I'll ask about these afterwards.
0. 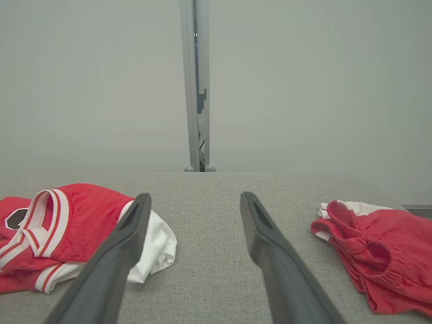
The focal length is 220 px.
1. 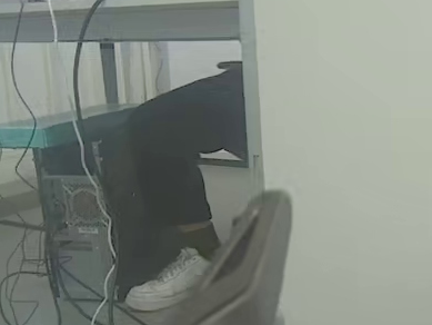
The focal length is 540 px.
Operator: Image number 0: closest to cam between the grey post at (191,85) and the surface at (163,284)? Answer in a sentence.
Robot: The nearer one is the surface at (163,284).
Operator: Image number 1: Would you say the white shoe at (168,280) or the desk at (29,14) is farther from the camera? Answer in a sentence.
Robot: The white shoe is more distant.
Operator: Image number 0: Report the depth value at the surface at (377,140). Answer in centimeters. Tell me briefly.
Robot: Approximately 78 cm.
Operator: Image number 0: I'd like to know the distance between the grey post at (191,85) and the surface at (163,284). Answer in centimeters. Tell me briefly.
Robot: approx 60 cm
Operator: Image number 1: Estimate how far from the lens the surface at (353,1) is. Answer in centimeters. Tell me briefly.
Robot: Estimated at 76 cm.
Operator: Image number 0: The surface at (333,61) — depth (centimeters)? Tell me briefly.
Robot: 68 cm from the camera.
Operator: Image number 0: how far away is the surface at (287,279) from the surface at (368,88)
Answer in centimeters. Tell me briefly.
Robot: About 81 cm.
